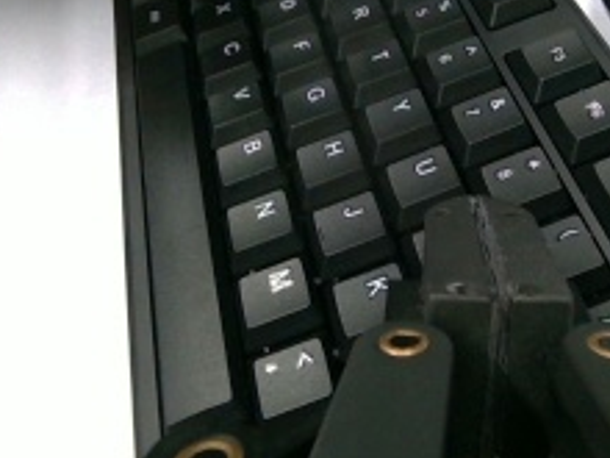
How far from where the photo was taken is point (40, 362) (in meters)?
0.16

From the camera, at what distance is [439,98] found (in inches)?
5.61

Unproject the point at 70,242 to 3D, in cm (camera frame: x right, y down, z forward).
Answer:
(-6.3, 0.4, 18.0)

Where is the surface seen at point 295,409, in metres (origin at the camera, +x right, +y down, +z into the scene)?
(-0.001, 0.033, 0.115)

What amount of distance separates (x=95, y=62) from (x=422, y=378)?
0.19m

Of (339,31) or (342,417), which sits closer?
(342,417)

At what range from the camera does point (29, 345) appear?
167 millimetres

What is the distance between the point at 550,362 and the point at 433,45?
103mm

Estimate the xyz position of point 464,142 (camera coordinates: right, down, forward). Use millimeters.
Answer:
(36, -19, 132)

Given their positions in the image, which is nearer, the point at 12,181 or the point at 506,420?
the point at 506,420

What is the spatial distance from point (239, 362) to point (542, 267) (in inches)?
2.87

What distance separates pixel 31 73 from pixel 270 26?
0.10m

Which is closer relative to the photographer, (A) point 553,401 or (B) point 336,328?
(A) point 553,401

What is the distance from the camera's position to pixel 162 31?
18.8 centimetres

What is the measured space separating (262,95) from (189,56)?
1.32 inches

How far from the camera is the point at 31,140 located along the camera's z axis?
0.21 m

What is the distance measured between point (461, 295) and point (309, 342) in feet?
0.17

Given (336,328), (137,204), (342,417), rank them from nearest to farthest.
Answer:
1. (342,417)
2. (336,328)
3. (137,204)

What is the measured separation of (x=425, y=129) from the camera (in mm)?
138

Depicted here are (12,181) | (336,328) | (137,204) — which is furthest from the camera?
(12,181)

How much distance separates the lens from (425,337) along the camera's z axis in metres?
0.07

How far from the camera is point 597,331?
0.222 ft

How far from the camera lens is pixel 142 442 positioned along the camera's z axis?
0.13 m
